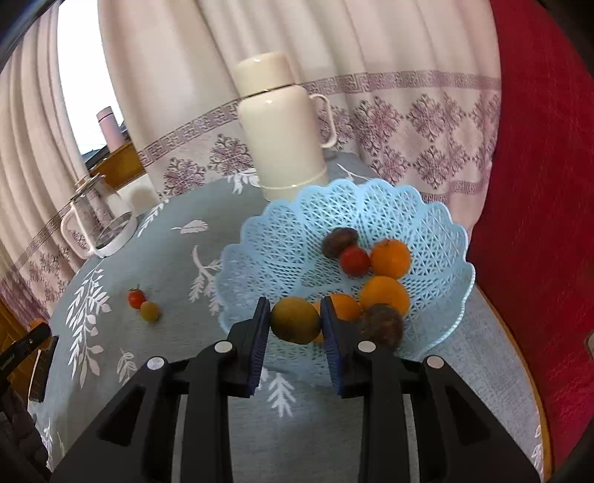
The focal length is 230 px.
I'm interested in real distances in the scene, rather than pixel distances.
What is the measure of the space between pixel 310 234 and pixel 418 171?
0.58 metres

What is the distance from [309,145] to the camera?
1.097ft

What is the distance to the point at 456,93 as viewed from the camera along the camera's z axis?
47.0 cm

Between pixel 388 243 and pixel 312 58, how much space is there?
530 millimetres

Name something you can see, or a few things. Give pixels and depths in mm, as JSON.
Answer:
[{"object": "yellow-green round fruit", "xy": [295, 320], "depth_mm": 106}, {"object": "cherry tomato", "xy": [136, 297], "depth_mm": 256}, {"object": "small yellow-green fruit", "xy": [149, 310], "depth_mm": 232}, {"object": "red tomato", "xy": [355, 260], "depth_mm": 202}, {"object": "basket", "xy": [282, 230], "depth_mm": 259}]

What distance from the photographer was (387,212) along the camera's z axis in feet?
0.78

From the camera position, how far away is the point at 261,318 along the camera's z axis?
0.322ft

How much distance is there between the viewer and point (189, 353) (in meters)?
0.19

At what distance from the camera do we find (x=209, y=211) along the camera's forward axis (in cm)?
42.2

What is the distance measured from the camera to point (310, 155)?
13.50 inches

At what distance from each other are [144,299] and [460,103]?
952 millimetres

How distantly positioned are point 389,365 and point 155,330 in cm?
26.7

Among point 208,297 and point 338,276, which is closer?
point 338,276

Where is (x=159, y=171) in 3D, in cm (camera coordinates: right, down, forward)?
(-37.4, -20.4, 52.9)

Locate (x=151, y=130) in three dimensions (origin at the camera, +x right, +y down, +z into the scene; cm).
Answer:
(-38.4, -30.5, 46.8)

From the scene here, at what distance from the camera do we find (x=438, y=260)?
0.17 meters

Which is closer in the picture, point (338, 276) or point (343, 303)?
point (343, 303)

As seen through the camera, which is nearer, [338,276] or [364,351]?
[364,351]
